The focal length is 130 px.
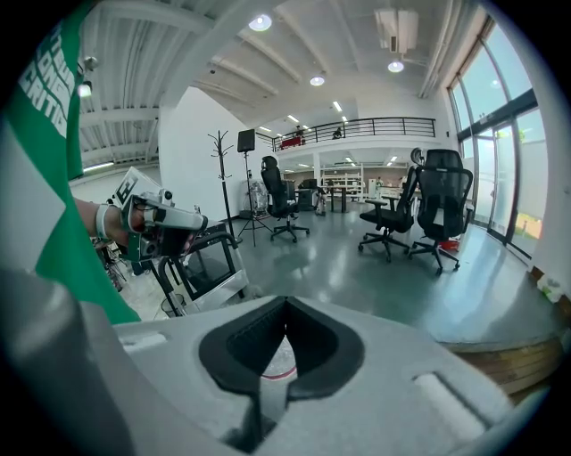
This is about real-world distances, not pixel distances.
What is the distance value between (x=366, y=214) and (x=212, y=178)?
326.1cm

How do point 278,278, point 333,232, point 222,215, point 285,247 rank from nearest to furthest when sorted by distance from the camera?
1. point 278,278
2. point 285,247
3. point 333,232
4. point 222,215

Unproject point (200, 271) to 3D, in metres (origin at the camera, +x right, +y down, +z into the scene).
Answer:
(-0.929, 0.439, 1.253)

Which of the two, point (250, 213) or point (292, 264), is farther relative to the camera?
point (250, 213)

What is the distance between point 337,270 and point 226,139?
3901 millimetres

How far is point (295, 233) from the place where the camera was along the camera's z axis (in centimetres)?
228.9

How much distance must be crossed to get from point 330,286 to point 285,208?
1.16 meters

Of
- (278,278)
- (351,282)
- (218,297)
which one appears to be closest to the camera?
(218,297)

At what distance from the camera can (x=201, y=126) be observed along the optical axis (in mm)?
2306

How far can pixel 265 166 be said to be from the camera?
1686mm

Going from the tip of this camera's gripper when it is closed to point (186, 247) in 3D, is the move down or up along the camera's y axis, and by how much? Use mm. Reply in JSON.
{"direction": "up", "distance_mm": 23}

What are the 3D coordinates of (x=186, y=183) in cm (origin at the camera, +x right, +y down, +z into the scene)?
(-213.2, -98.6, 234.9)

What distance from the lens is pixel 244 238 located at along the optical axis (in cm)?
227.2

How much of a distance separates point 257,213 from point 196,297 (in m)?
2.75

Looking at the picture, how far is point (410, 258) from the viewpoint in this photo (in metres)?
1.21

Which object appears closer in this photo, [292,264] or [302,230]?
[292,264]

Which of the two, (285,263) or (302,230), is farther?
(302,230)

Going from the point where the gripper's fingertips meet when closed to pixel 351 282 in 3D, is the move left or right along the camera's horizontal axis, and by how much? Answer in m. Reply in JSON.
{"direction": "right", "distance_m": 0.549}

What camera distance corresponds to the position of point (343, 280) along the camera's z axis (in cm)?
108.8

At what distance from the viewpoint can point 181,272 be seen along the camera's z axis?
2.729ft

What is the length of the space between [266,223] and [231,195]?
1.33 meters

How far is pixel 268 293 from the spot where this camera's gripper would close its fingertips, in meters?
1.05

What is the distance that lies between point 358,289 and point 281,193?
1.43 meters

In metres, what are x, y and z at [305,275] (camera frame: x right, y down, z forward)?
(0.166, 0.429, 1.219)

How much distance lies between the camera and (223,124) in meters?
2.81

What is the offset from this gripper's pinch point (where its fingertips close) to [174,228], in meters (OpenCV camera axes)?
(-0.165, -0.055, 0.063)

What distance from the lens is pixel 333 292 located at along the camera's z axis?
0.98m
